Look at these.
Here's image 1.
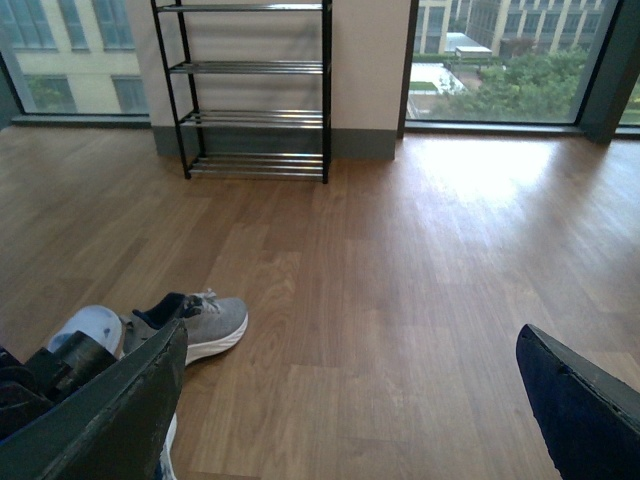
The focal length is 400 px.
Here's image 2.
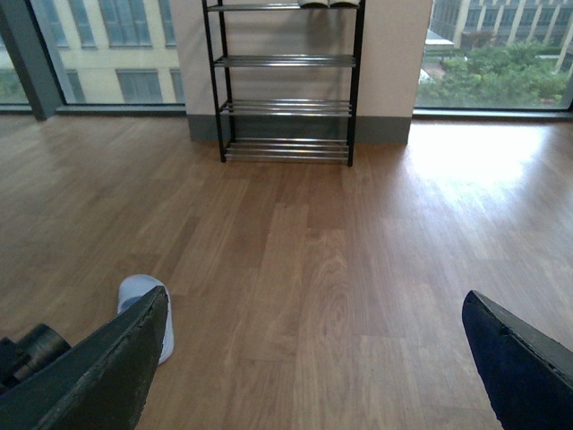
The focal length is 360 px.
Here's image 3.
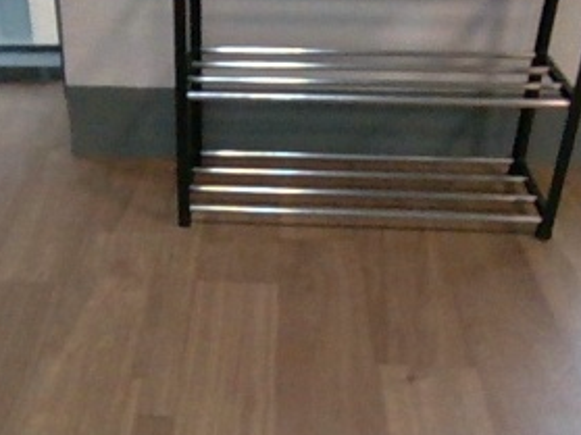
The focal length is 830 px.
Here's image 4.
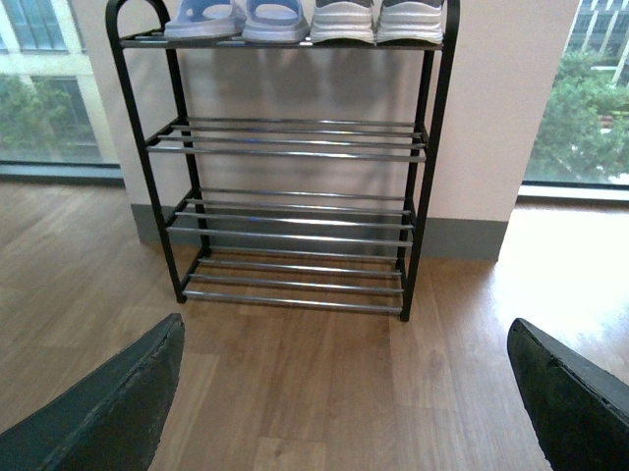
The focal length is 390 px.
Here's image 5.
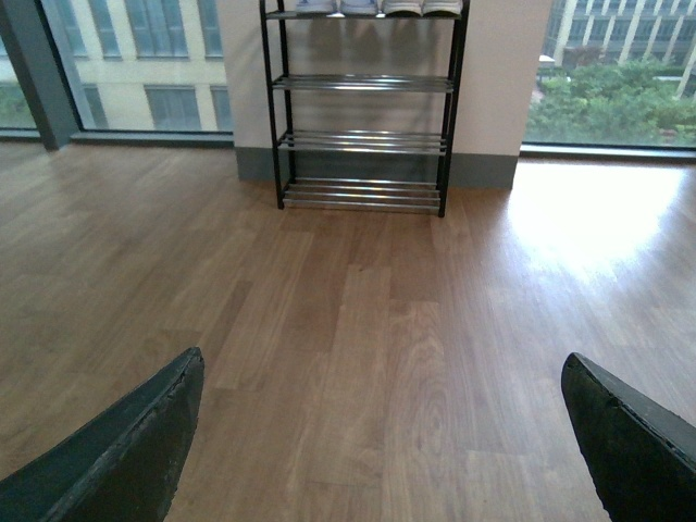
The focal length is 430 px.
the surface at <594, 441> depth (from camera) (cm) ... 8.7
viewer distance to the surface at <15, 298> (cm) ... 92.6
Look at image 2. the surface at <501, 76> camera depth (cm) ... 172.8
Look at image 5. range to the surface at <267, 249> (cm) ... 112.2
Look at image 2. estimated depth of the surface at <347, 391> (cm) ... 60.2
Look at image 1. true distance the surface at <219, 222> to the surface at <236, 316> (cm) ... 46.8
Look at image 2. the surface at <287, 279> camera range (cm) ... 83.4
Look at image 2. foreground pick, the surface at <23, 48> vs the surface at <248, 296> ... surface at <248, 296>
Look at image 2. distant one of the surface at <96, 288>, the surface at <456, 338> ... surface at <96, 288>
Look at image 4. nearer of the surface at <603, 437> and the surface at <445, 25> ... surface at <603, 437>
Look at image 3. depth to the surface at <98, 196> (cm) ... 121.0
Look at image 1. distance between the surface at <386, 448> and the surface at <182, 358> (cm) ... 55.7
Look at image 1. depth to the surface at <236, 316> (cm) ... 71.6
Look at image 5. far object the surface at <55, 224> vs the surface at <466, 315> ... surface at <55, 224>
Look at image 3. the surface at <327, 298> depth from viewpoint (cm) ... 101.7
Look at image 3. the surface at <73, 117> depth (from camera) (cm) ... 129.5
